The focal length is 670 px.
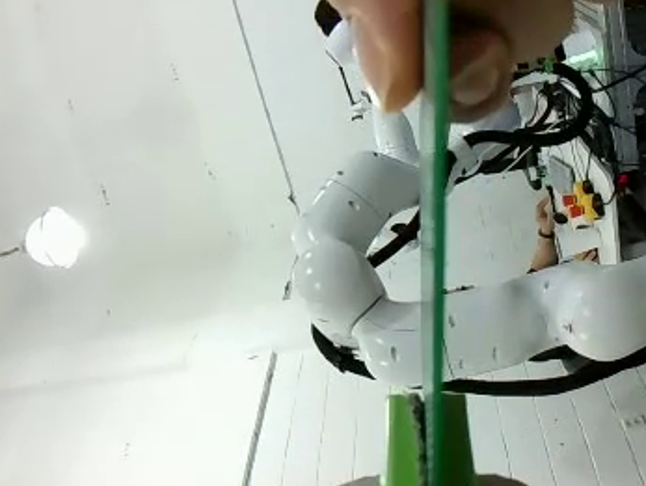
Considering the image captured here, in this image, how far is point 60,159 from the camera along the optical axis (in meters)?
5.498

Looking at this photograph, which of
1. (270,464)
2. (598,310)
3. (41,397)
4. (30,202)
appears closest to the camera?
(598,310)

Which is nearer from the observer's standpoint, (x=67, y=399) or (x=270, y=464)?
(x=270, y=464)

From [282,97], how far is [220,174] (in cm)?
85.2

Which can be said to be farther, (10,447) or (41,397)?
(41,397)

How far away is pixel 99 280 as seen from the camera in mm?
6091

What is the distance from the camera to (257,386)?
167.58 inches

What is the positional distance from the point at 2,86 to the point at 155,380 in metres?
2.808

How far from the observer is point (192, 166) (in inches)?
219.60

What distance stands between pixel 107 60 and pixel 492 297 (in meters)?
4.962

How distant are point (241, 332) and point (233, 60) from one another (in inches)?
83.02

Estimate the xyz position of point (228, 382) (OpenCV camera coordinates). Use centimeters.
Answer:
(-64.4, 92.3, 437.1)

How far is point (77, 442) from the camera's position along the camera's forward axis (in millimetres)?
4215

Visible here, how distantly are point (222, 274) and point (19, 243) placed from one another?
2.050 metres

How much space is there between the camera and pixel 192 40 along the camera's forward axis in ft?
16.560

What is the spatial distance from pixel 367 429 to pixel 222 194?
8.973 ft

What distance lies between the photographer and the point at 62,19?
4.909 m

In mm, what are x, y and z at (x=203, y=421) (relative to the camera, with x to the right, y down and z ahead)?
(-771, 1122, 4099)

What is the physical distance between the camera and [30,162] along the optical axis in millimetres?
5503

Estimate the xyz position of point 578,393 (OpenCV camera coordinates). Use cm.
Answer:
(138.9, 83.5, 342.2)

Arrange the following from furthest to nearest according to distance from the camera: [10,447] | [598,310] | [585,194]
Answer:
[10,447]
[585,194]
[598,310]

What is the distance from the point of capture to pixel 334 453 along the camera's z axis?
359.6cm
